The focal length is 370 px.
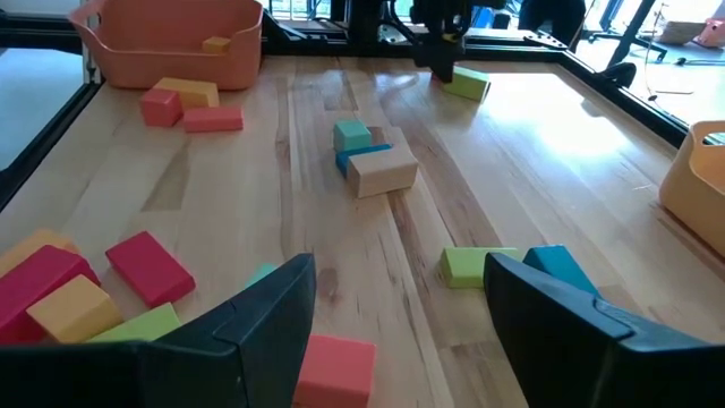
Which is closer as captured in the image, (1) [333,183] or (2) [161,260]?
(2) [161,260]

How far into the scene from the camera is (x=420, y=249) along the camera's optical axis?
304mm

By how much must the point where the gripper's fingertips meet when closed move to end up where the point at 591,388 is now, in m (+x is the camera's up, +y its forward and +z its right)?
(-0.013, -0.047, 0.027)

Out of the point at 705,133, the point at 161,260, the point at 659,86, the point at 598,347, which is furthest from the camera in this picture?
the point at 659,86

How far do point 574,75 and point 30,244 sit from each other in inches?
29.68

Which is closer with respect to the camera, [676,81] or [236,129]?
[236,129]

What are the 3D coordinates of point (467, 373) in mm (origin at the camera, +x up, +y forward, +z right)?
(-106, 231, 61)

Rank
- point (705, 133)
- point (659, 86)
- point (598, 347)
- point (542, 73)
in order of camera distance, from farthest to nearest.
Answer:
point (659, 86) → point (542, 73) → point (705, 133) → point (598, 347)

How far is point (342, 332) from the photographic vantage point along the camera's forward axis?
0.797 ft

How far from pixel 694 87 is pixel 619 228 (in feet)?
12.245

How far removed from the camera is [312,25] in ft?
2.032

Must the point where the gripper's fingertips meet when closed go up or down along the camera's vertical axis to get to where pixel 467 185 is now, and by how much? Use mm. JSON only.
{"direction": "up", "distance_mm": 38}

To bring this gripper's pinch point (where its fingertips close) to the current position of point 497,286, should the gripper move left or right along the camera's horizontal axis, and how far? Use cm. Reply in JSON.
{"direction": "right", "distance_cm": 2.3}

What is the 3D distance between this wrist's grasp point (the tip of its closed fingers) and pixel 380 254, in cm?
18.8

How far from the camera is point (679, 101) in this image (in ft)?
9.162

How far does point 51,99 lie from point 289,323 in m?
0.506

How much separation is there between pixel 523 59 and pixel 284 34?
42.4 cm

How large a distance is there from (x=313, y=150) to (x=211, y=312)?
1.100ft

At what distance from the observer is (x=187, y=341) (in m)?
0.059

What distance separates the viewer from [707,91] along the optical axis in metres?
2.969

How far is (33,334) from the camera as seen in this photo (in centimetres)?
21.0

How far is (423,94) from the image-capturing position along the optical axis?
0.524 metres

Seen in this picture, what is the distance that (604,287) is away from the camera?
294 mm

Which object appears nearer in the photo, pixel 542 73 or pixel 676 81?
pixel 542 73

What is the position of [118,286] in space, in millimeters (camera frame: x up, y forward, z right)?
(-56, 250, -172)

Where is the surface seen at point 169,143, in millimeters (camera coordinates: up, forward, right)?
(63, 377, -206)

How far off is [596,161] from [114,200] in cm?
50.2
